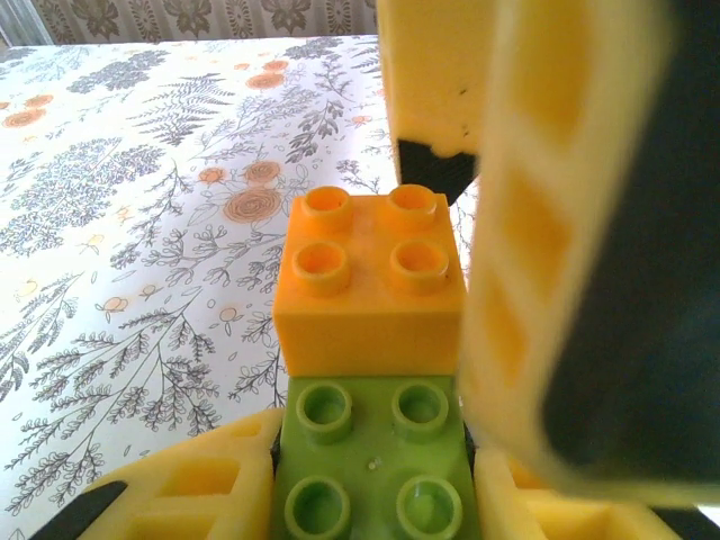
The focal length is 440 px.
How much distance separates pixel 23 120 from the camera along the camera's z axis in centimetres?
42.5

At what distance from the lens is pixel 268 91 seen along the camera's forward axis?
43.5cm

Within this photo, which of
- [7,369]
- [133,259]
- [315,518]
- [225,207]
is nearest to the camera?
[315,518]

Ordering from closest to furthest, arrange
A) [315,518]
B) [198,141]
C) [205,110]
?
[315,518] → [198,141] → [205,110]

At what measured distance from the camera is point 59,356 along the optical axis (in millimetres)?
221

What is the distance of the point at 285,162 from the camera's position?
33.9cm

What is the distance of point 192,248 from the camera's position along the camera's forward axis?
0.28 m

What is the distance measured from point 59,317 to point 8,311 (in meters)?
0.03

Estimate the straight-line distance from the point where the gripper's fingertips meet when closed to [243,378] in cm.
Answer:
12.7

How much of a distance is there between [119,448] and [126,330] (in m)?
0.07

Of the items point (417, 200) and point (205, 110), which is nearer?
point (417, 200)

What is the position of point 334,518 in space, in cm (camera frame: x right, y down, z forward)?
(-0.4, 3.7, 6.4)

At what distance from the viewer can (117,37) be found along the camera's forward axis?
2.096ft

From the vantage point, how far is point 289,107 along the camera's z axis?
0.41 m

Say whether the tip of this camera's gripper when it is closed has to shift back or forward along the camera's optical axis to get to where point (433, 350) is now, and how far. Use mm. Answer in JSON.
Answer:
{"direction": "back", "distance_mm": 19}

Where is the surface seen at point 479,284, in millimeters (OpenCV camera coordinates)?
(13, 1, 48)

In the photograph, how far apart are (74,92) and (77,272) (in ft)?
1.03

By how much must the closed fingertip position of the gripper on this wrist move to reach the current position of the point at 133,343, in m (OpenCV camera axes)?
(-0.121, 0.003, 0.131)

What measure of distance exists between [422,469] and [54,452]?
18.9 cm

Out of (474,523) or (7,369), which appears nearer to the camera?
(474,523)

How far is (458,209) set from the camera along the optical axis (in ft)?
0.93

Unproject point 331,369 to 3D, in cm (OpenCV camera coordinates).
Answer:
(-0.6, 1.8, 7.9)

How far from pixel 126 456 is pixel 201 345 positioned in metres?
0.06

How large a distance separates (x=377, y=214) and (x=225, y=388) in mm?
150

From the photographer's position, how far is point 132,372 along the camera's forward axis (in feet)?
0.69

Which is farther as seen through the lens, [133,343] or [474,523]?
[133,343]

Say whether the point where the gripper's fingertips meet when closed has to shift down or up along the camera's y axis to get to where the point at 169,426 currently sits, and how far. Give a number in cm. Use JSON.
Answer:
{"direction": "down", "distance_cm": 3.4}
